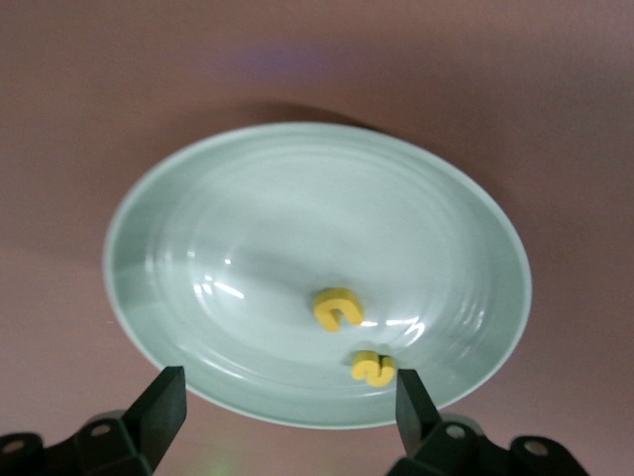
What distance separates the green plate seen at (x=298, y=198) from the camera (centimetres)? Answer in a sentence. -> That's 16.9 cm.
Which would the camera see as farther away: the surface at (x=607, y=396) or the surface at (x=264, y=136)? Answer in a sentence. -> The surface at (x=607, y=396) is the farther one.
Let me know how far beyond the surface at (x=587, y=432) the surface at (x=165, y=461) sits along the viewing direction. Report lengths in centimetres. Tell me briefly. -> Roughly 9.5 cm farther from the camera.
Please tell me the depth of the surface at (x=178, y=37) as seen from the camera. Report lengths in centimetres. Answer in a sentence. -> It's roughly 13.9 cm from the lens.
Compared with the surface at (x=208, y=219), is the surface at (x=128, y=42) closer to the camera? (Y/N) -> Y.
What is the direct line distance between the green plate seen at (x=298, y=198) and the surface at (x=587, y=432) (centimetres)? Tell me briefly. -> About 27.0 cm apart.
